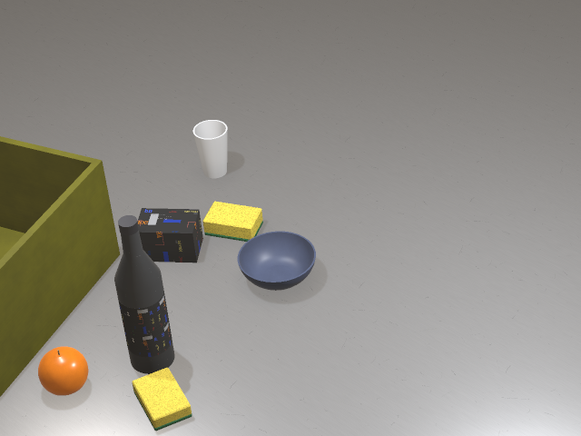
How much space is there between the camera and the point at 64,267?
87.07 inches

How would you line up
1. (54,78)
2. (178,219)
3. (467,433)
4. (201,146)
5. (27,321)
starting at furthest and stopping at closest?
1. (54,78)
2. (201,146)
3. (178,219)
4. (27,321)
5. (467,433)

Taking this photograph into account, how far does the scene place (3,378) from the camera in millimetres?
2111

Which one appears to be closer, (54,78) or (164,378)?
(164,378)

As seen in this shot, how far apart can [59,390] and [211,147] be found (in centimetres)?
64.1

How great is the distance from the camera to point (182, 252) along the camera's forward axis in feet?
7.683

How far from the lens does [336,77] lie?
9.261ft

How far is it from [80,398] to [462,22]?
4.536ft

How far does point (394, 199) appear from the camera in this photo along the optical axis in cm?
246.6

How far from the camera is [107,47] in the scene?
2988 millimetres

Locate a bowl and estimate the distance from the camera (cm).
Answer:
(277, 260), 233.6 cm

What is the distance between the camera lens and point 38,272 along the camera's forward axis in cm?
213.9

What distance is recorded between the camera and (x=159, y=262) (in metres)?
2.363

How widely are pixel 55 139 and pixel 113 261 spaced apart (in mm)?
449

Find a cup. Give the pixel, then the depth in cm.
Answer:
(211,147), 249.9 cm

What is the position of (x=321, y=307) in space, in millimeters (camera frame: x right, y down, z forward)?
(55, 158, 2238)

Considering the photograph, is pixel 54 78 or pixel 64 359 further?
pixel 54 78

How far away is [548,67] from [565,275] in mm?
696

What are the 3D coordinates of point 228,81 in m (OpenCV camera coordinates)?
(-0.140, -0.307, 2.839)
